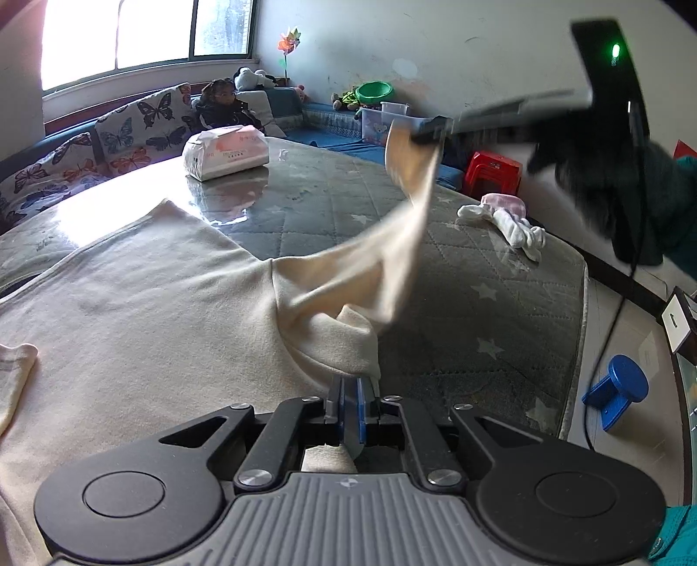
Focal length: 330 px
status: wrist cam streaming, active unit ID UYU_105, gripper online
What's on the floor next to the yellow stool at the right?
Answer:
The stool is blue, not yellow.
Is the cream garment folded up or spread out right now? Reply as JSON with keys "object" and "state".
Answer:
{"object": "cream garment", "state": "spread out"}
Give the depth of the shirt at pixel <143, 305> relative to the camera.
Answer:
Judging by eye, the shirt at pixel <143, 305> is 20.6 cm from the camera.
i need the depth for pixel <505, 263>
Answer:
Pixel <505, 263> is at a depth of 31.7 cm.
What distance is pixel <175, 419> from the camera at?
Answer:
Pixel <175, 419> is at a depth of 14.4 cm.
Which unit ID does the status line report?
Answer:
The status line reports unit ID UYU_105.
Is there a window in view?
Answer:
Yes, at the upper left.
